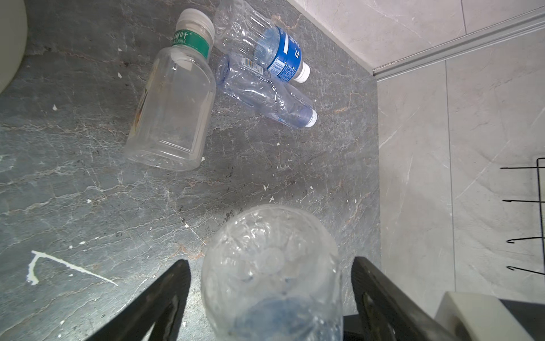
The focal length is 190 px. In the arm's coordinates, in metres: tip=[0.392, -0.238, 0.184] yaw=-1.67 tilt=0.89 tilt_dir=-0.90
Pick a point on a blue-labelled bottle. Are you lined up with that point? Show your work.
Blue-labelled bottle: at (248, 36)
Where the gripper would land if lowered vertically: (172, 222)
Offset right in the picture ~ 0.060 m
Offset up in the picture ~ 0.208 m
Picture right, in the arm's axes = (cos(yaw), sin(yaw)) = (cos(-1.67), sin(-1.67)) = (-0.099, -0.995)
Picture up, in the arm's axes = (-sin(yaw), cos(yaw)) = (0.995, -0.099)
Move = offset right * picture right + offset up * picture up = 0.060 * (-0.099, -0.995) + 0.208 * (0.995, -0.099) = (0.201, -0.080) m
Target = tip + move = (0.392, -0.238) + (0.201, -0.080) = (0.593, -0.318) m
Length of the move = sqrt(0.201**2 + (-0.080)**2) = 0.216 m
Lined up (within 0.02 m)? 0.216 >= 0.02, so no
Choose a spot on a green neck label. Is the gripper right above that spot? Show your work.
Green neck label: at (186, 37)
Where the gripper would land if lowered vertically: (172, 222)
Offset right in the picture ~ -0.007 m (measured in the arm's xy plane; from this camera angle, the point appears right of the landing spot)
Offset up in the picture ~ 0.182 m
Picture right, in the arm's axes = (cos(yaw), sin(yaw)) = (cos(-1.67), sin(-1.67)) = (-0.099, -0.995)
Picture up, in the arm's axes = (-sin(yaw), cos(yaw)) = (0.995, -0.099)
Move = offset right * picture right + offset up * picture up = -0.007 * (-0.099, -0.995) + 0.182 * (0.995, -0.099) = (0.182, -0.011) m
Target = tip + move = (0.392, -0.238) + (0.182, -0.011) = (0.574, -0.249) m
Length of the move = sqrt(0.182**2 + (-0.011)**2) = 0.182 m
Lined up (within 0.02 m)? 0.182 >= 0.02, so no
